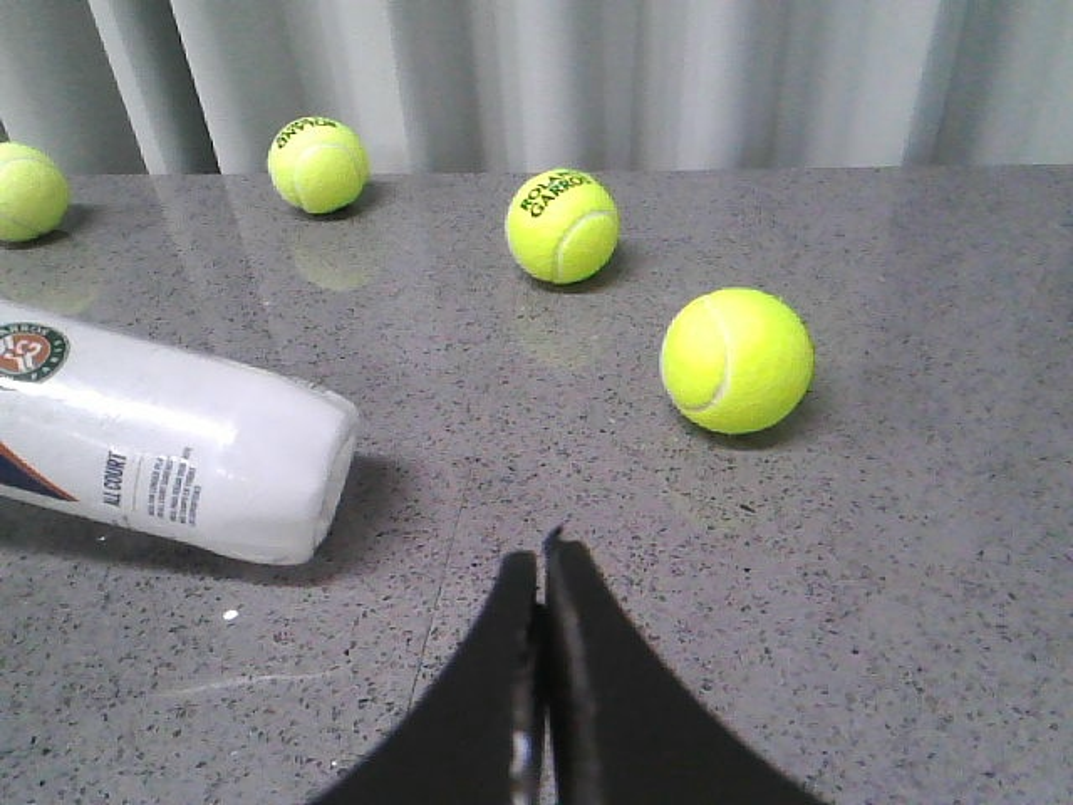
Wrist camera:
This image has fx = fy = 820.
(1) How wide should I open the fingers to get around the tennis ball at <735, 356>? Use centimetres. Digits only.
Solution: 6.5
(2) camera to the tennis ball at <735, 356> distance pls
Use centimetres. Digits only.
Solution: 34.9
